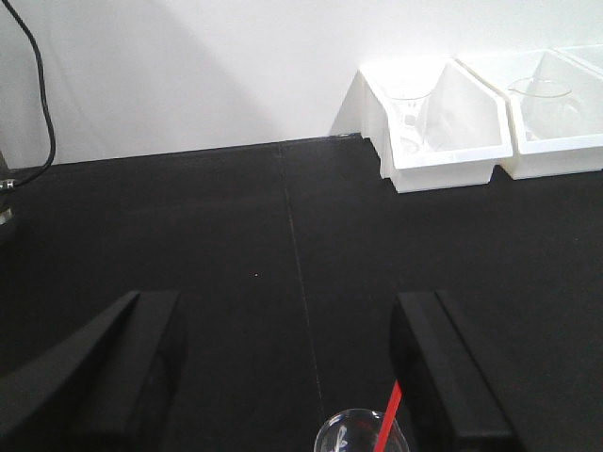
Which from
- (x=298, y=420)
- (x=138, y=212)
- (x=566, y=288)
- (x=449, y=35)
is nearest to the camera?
(x=298, y=420)

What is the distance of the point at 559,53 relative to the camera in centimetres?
75.2

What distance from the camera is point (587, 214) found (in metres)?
0.58

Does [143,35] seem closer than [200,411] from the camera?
No

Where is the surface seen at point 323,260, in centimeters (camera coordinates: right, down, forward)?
(3.8, 6.5, 54.6)

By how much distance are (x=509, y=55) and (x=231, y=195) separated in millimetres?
508

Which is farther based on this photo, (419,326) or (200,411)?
(200,411)

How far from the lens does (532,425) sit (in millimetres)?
70

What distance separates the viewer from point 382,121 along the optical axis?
25.84 inches

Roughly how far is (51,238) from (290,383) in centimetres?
40.1

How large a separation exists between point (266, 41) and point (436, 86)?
286mm

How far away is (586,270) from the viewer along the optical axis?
498 mm

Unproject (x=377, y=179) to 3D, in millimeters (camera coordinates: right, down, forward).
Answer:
(126, -38, 685)

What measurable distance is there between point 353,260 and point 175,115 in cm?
41.1

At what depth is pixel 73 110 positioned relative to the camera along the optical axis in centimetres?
75.2

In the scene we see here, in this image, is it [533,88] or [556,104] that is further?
[533,88]

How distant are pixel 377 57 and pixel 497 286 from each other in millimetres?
425

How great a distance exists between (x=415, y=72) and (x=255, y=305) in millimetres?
484

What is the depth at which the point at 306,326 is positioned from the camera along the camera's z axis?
0.47 metres

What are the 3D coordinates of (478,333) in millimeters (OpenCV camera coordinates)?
(37, 26, 94)

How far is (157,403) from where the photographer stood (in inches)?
3.52

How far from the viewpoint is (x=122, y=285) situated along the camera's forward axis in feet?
1.76

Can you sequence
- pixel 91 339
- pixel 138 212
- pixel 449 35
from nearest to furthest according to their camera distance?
pixel 91 339 → pixel 138 212 → pixel 449 35
